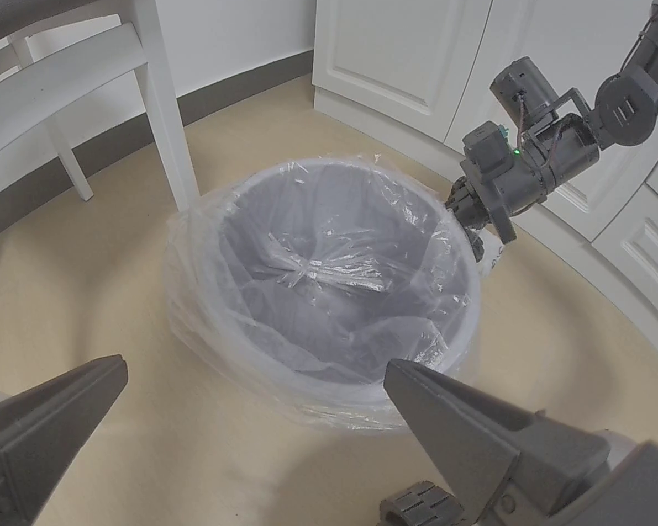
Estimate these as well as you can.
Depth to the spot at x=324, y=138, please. about 73.0 centimeters
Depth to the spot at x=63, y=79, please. about 11.3 centimeters
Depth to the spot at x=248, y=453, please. about 33.0 centimeters
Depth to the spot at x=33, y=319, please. about 33.3 centimeters
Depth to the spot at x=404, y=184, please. about 28.1 centimeters
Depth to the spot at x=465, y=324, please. about 20.8 centimeters
